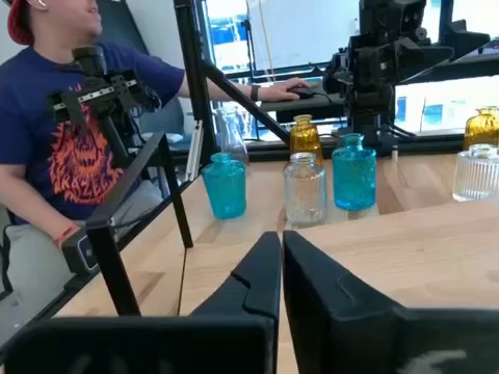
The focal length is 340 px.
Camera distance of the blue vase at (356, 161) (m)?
0.49 m or so.

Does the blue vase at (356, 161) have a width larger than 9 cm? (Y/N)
N

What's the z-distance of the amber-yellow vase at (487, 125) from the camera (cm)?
Roughly 59 cm.

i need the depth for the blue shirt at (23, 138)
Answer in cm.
That's 74 cm.

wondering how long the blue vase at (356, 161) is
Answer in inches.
I'd say 4 in.

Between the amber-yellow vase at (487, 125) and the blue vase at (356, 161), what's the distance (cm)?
Around 29 cm, point to point.

